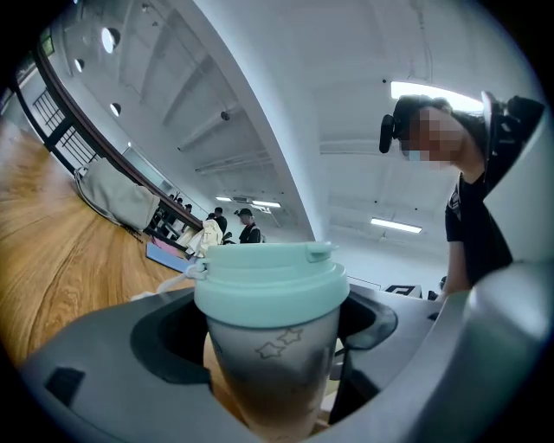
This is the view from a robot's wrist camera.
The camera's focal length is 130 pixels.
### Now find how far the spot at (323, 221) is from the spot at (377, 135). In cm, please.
About 236.1 centimeters

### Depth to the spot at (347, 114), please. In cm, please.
About 164.2 centimeters

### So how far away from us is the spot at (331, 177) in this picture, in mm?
About 2933 millimeters

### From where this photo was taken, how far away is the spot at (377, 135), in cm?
About 164.9 centimeters

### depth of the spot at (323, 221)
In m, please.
About 3.448 meters

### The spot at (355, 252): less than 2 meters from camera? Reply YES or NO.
NO

